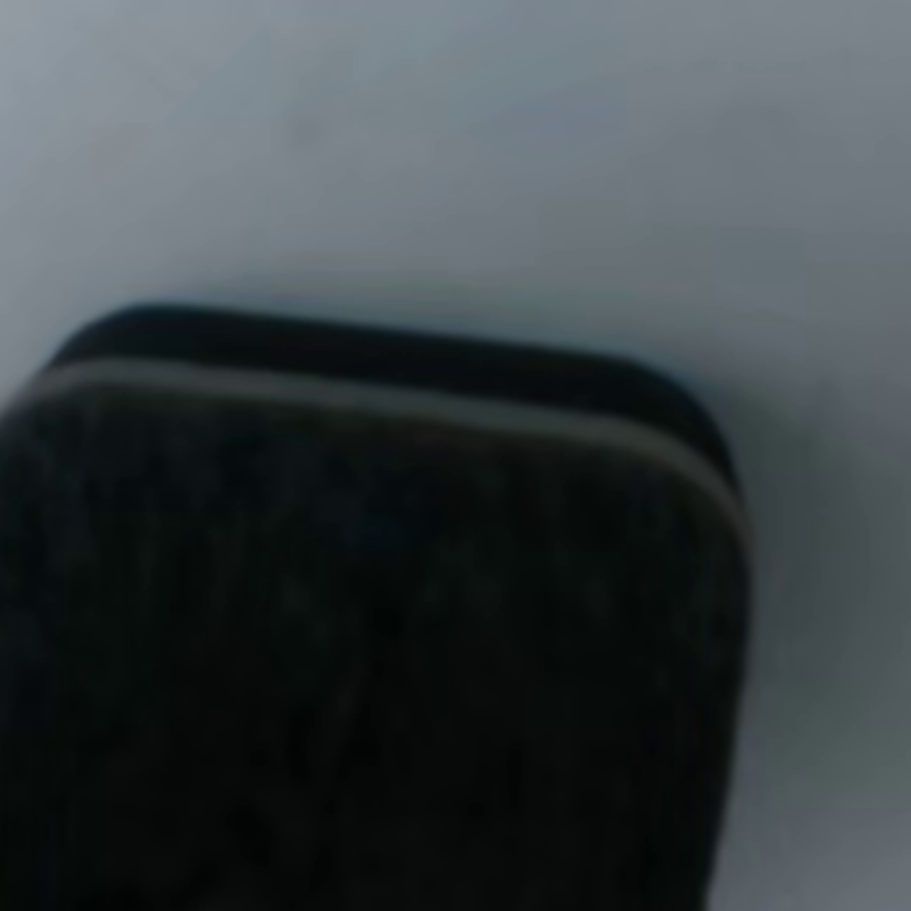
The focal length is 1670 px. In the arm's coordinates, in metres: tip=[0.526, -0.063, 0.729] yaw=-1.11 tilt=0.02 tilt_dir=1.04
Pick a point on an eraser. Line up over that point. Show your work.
Eraser: pixel (352, 664)
Going straight down, the gripper lands at: (506, 771)
Offset right in the image ≈ -0.010 m
Offset up in the image ≈ 0.014 m
Image right, in the arm's axes = (cos(yaw), sin(yaw)) = (cos(-1.11), sin(-1.11)) = (0.445, -0.896)
Image up, in the arm's axes = (-sin(yaw), cos(yaw)) = (0.896, 0.445)
Move = offset right × image right + offset up × image up = -0.010 × (0.445, -0.896) + 0.014 × (0.896, 0.445) = (0.008, 0.015) m
New position = tip + move = (0.526, -0.063) + (0.008, 0.015) = (0.534, -0.048) m
Length of the move = √(0.008² + 0.015²) = 0.017 m
Lined up before moving (within 0.02 m)? 0.017 < 0.02, so yes
